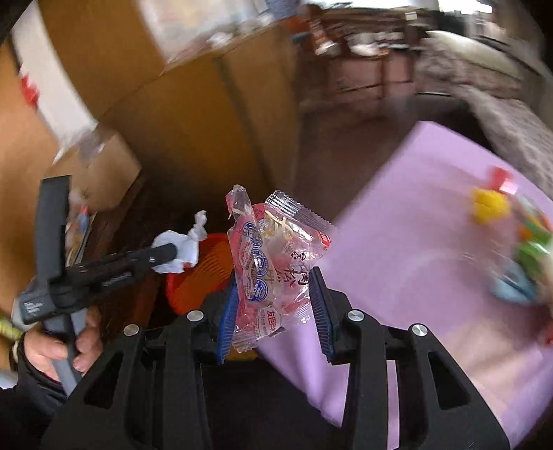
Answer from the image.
Say whether the spot at pixel column 295, row 393 is located less than 0.07 m from the camera that shot this. Write 1 for yes and 0 for no.
Answer:
0
Work out which of the spot at pixel column 271, row 400 and the spot at pixel column 189, row 218 is closer to the camera.
Answer:
spot at pixel column 271, row 400
Figure out whether the spot at pixel column 92, row 253 or the spot at pixel column 288, row 117 is nearer the camera.
Answer:
spot at pixel column 92, row 253
What depth would a depth sensor at the camera report for the spot at pixel column 306, row 195 (m)? Just the number.
Answer:
0.973
